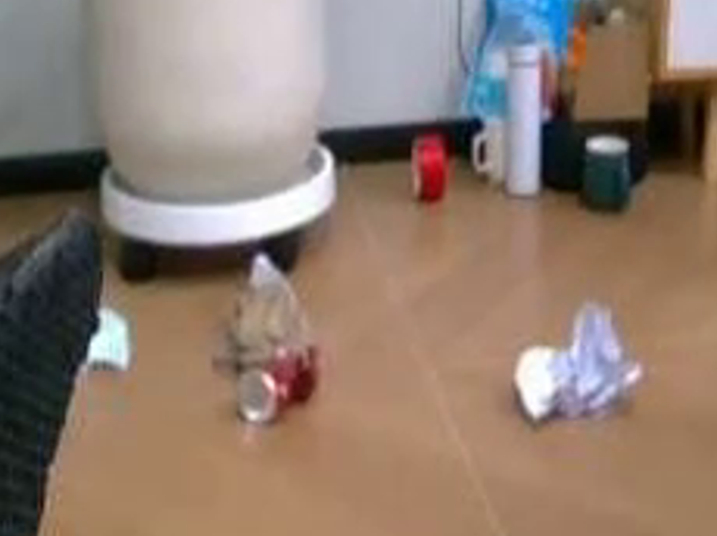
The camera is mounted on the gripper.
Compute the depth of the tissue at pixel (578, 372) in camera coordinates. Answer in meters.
Around 1.28 m.
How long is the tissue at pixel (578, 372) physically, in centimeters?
Around 15 cm.
